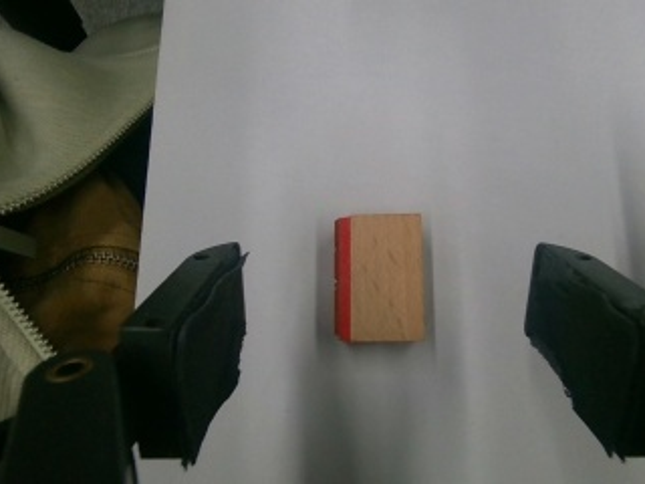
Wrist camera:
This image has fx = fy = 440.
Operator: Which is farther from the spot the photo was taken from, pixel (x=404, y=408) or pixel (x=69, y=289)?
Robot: pixel (x=69, y=289)
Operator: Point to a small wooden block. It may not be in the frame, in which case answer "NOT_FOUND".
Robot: (x=379, y=277)
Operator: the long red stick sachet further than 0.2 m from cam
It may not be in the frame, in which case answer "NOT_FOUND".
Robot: NOT_FOUND
